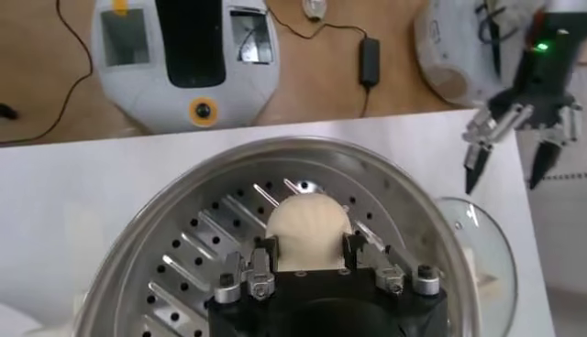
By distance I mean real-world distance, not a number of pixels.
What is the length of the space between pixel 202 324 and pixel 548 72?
41.6cm

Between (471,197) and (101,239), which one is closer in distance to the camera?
(101,239)

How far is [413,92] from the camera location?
1.480 m

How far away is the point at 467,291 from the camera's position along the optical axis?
263mm

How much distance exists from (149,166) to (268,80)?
0.695m

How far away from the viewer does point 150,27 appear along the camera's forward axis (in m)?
0.858

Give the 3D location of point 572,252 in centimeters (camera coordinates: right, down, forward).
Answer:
(69.2, 19.5, 74.9)

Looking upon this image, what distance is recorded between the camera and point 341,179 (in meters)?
0.307

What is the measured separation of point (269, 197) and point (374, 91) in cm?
125.7

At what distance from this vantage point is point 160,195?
7.39 inches

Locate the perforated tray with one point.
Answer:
(197, 266)

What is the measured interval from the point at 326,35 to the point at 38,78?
1.099 meters

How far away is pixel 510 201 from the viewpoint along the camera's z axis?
1.827ft

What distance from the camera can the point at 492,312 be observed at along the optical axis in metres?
0.511

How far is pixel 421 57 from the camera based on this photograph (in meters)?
1.479

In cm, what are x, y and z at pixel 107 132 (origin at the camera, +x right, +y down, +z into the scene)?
(-64.6, -14.4, 102.8)

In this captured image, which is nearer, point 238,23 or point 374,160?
point 374,160

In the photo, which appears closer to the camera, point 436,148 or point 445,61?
point 436,148
